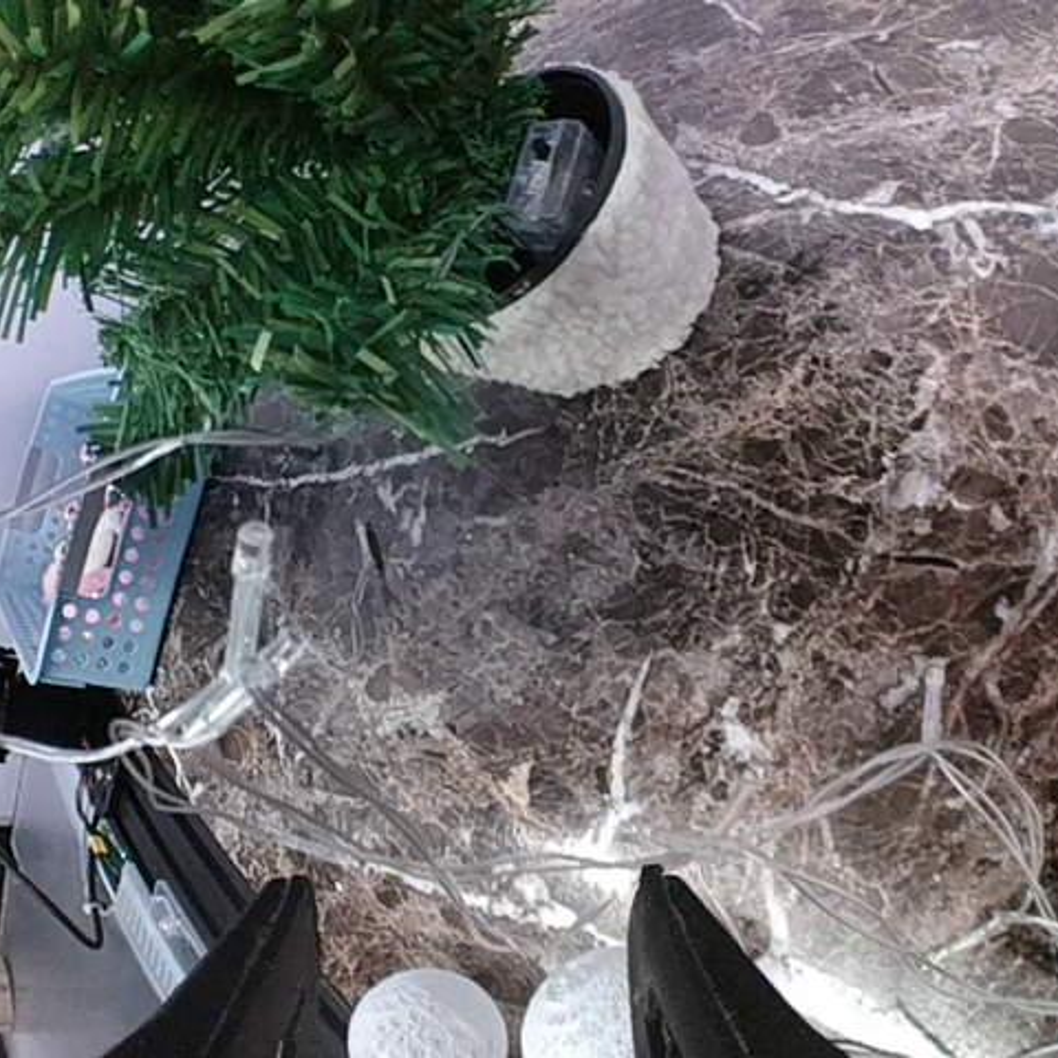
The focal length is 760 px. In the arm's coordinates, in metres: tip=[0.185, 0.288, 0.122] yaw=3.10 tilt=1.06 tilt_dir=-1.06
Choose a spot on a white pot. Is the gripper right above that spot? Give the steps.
White pot: pixel (620, 303)
Spot straight below the gripper: (783, 857)
Gap right in the picture ~ -0.011 m
Gap up in the picture ~ 0.152 m
Picture right, in the arm's axes = (cos(yaw), sin(yaw)) = (cos(3.10), sin(3.10)) = (-0.999, 0.042)
Picture up, in the arm's axes = (-sin(yaw), cos(yaw)) = (-0.042, -0.999)
Move = gap right * picture right + gap up * picture up = -0.011 * (-0.999, 0.042) + 0.152 * (-0.042, -0.999) = (0.005, -0.152) m
New position = tip + move = (0.185, 0.288) + (0.005, -0.152) = (0.190, 0.136) m
Length of the move = sqrt(0.005**2 + (-0.152)**2) = 0.152 m
Lined up (within 0.02 m)? 0.152 >= 0.02, so no
